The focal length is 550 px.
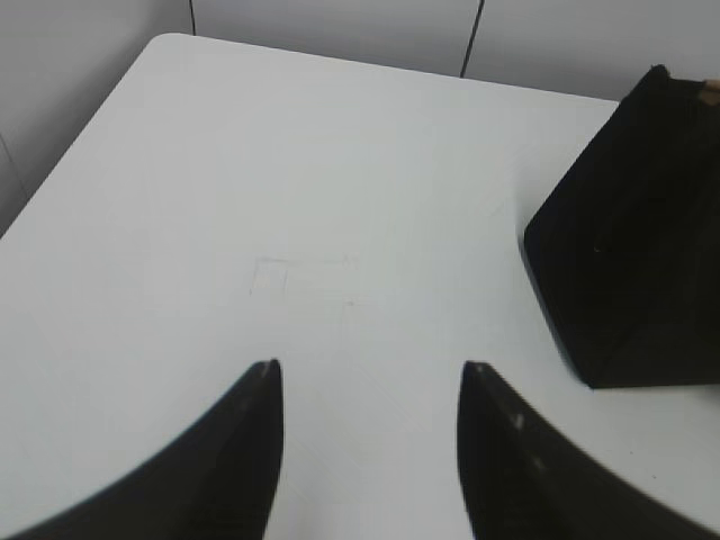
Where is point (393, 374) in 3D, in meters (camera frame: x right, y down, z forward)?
(0.019, 0.078, 0.358)

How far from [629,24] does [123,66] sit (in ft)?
1.883

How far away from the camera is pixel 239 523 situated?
0.085m

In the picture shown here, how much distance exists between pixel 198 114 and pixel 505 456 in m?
0.491

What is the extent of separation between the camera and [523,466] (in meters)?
0.079

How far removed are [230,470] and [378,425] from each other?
26.5 cm

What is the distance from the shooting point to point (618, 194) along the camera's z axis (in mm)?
341

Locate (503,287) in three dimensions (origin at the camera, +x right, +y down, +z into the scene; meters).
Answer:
(0.107, 0.025, 0.422)

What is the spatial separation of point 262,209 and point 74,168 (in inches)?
6.09

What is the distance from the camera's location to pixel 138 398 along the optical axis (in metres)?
0.321

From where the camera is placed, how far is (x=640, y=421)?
0.364 m

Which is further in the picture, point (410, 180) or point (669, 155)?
point (410, 180)

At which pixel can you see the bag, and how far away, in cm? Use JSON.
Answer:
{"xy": [630, 249], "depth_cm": 33.3}

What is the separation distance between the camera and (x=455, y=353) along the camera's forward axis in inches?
14.77

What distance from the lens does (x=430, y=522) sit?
0.987 ft

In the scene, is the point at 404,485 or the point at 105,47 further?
the point at 105,47

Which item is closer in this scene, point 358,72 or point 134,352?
point 134,352

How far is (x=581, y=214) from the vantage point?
1.239 ft
